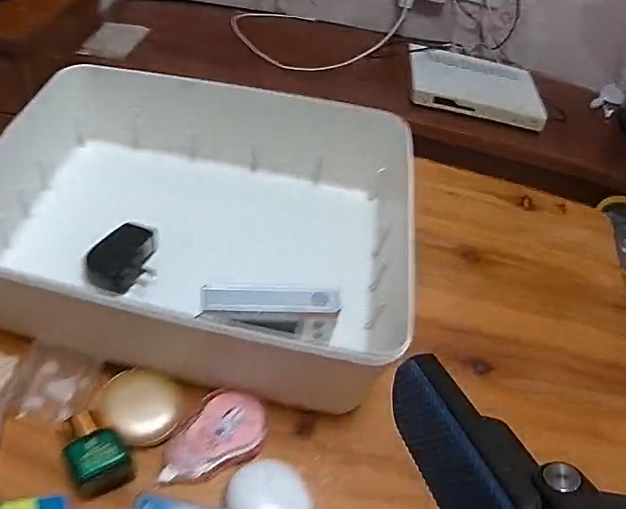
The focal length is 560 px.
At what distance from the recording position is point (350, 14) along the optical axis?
136.6cm

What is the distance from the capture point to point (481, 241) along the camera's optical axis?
0.496 m

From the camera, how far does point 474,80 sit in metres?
1.196

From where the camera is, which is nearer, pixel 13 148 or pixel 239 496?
pixel 239 496

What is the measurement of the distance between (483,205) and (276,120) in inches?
8.66

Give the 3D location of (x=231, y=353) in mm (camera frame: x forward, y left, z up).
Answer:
(309, 45, -56)

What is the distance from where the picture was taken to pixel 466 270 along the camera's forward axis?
18.49 inches

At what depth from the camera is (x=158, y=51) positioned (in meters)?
1.193

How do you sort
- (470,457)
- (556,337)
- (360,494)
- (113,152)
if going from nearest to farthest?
1. (470,457)
2. (360,494)
3. (556,337)
4. (113,152)

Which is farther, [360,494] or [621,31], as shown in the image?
[621,31]

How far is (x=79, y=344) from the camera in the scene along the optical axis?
0.338 metres

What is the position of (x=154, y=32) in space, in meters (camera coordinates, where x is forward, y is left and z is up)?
(1.260, 0.376, 0.551)

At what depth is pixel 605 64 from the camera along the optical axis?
1.322m

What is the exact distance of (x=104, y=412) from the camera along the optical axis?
0.317m

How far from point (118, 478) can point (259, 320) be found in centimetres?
12.9

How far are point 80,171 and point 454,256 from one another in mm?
345

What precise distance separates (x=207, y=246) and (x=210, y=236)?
1.1 cm
